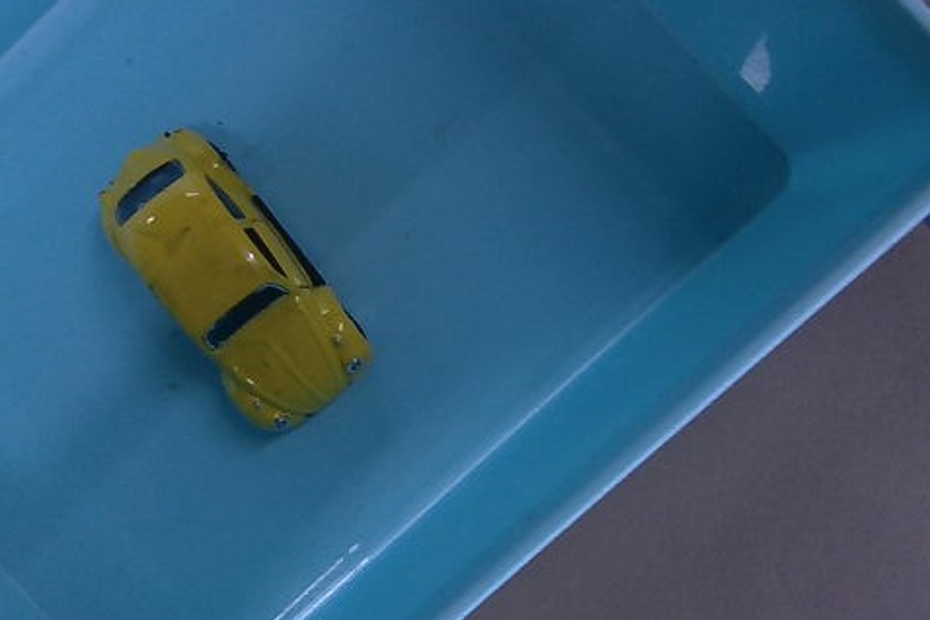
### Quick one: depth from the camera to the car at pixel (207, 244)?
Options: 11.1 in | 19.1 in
11.1 in

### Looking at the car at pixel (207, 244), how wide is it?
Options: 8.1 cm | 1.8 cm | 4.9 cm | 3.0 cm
4.9 cm

